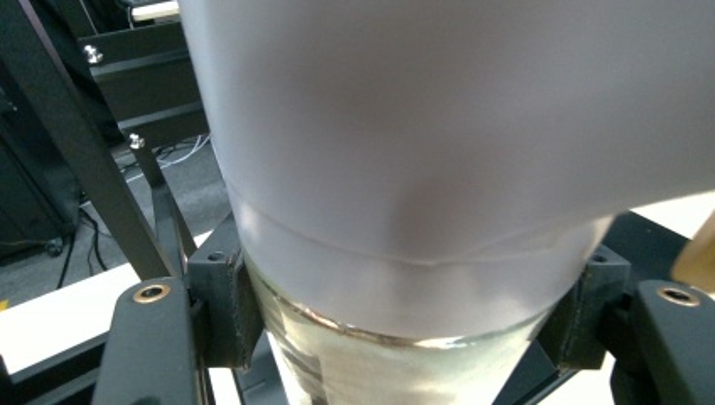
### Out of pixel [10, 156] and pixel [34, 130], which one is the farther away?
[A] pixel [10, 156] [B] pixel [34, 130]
[B]

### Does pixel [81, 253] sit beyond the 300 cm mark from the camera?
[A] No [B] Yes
[A]

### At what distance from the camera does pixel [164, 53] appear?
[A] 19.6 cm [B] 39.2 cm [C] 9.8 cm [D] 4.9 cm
[A]

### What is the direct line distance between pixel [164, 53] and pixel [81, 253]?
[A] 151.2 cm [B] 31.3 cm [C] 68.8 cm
[A]

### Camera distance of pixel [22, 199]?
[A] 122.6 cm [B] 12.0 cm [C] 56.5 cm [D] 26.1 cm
[A]

